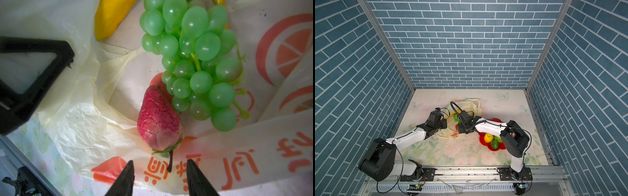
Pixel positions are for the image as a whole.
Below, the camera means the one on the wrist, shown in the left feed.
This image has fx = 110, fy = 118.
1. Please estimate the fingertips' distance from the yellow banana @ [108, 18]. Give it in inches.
Around 7.1 inches
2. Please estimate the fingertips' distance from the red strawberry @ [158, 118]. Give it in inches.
Around 1.5 inches
